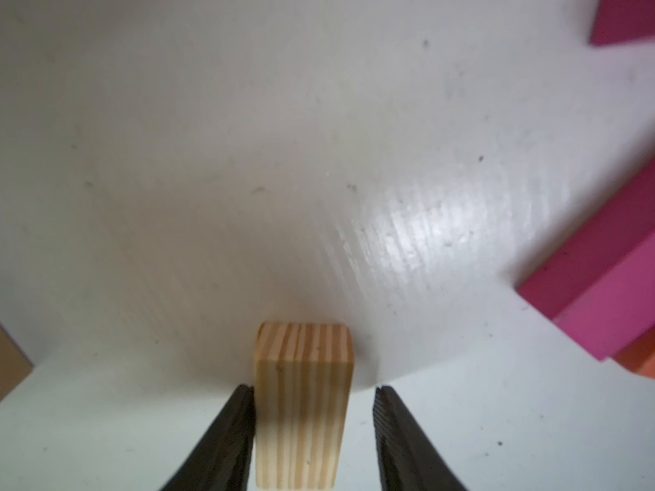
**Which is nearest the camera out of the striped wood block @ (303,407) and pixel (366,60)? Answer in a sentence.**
Measured from the camera, the closer of the striped wood block @ (303,407) and pixel (366,60) is pixel (366,60).

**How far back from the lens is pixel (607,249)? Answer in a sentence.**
The estimated depth of pixel (607,249) from the camera is 7.4 centimeters.

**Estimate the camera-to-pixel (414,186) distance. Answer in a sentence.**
Pixel (414,186) is at a depth of 7.3 centimeters.

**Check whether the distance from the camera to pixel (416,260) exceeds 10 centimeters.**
No

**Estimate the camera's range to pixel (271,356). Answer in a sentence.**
Looking through the camera, pixel (271,356) is about 7.6 centimeters away.

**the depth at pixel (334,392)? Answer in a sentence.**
The depth of pixel (334,392) is 8.1 centimeters.

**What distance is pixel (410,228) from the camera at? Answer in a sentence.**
The distance from the camera to pixel (410,228) is 7.9 centimeters.

